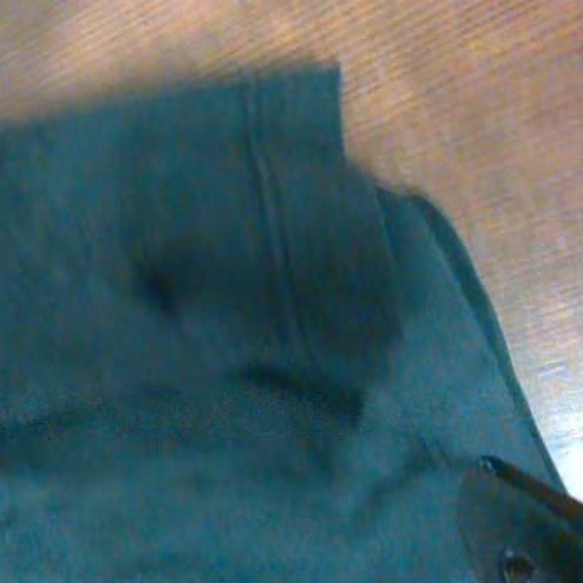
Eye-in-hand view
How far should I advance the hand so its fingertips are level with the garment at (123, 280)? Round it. 2 in
